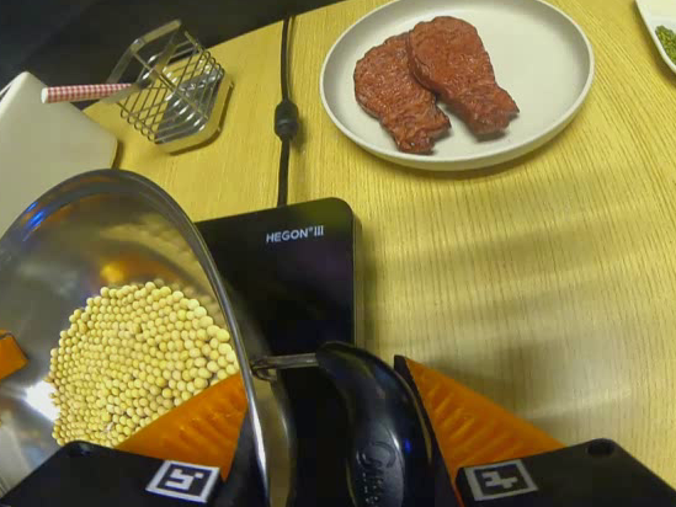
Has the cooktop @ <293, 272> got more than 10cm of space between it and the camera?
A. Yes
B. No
A. Yes
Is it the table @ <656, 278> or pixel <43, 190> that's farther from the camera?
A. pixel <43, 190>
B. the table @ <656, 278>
A. pixel <43, 190>
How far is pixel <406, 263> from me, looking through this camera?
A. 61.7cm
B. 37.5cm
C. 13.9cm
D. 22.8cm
D. 22.8cm
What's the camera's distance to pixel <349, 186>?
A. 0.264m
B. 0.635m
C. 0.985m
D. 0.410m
A. 0.264m
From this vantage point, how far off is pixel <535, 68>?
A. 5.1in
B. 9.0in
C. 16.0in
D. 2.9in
B. 9.0in
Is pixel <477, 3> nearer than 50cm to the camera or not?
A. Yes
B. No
A. Yes
